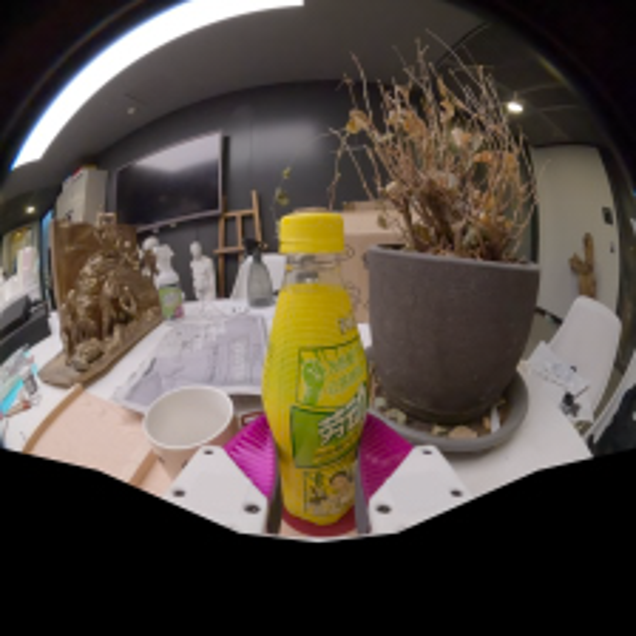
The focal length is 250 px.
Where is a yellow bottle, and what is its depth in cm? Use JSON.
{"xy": [313, 373], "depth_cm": 10.0}
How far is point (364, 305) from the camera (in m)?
0.588
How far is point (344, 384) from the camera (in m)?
0.104
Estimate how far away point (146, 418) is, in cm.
15.9
